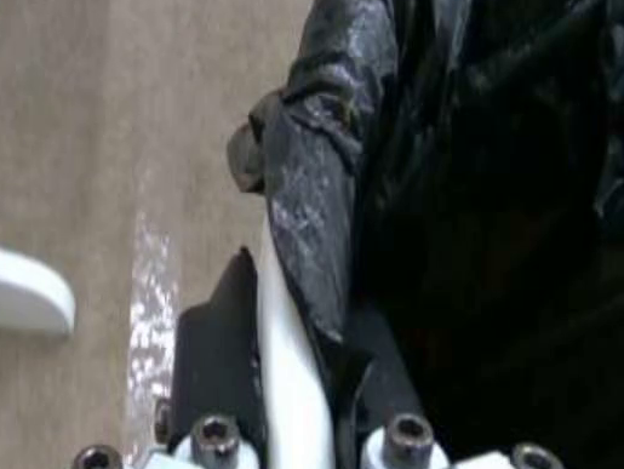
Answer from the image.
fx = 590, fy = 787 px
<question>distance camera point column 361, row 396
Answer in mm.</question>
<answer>Measured from the camera, point column 361, row 396 is 103 mm away.</answer>
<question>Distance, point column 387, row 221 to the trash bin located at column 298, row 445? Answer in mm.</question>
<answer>The real-world distance between point column 387, row 221 and the trash bin located at column 298, row 445 is approximately 84 mm.</answer>
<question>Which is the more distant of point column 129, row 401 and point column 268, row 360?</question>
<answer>Given point column 129, row 401 and point column 268, row 360, the farther one from the lens is point column 129, row 401.</answer>
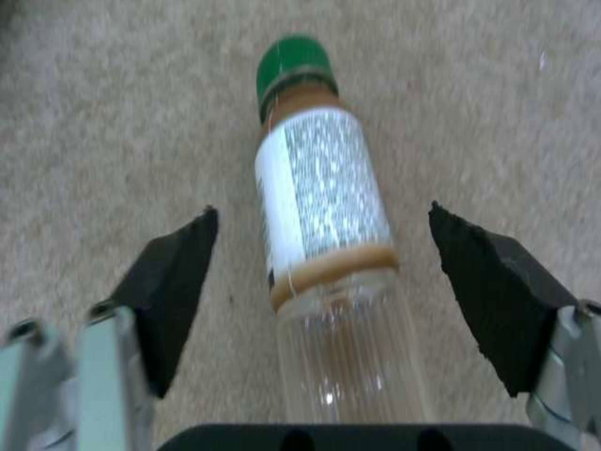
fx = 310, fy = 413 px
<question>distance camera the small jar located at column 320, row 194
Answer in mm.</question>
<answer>Measured from the camera, the small jar located at column 320, row 194 is 116 mm away.</answer>
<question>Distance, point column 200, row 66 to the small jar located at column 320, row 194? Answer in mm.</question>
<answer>The real-world distance between point column 200, row 66 and the small jar located at column 320, row 194 is approximately 123 mm.</answer>
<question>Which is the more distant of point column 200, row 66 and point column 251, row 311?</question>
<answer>Given point column 200, row 66 and point column 251, row 311, the farther one from the lens is point column 200, row 66.</answer>
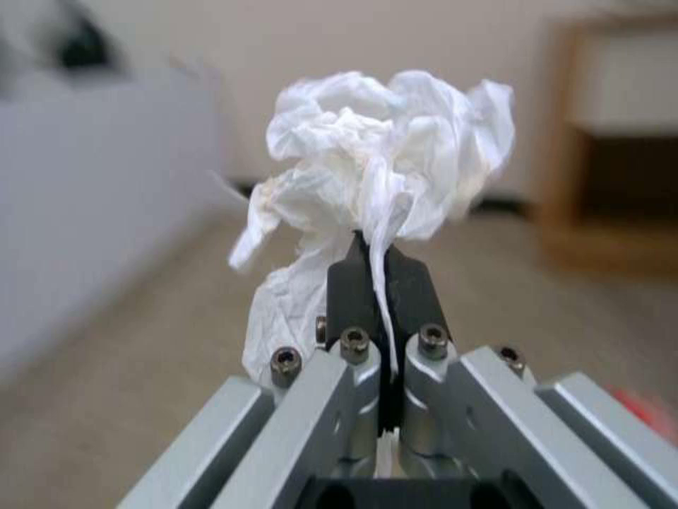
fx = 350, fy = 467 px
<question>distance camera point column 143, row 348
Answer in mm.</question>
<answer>Measured from the camera, point column 143, row 348 is 777 mm away.</answer>
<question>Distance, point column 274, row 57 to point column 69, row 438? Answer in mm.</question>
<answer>The real-world distance between point column 274, row 57 and point column 69, row 438 is approximately 997 mm.</answer>
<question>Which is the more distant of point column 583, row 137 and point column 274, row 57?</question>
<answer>Given point column 583, row 137 and point column 274, row 57, the farther one from the lens is point column 274, row 57.</answer>
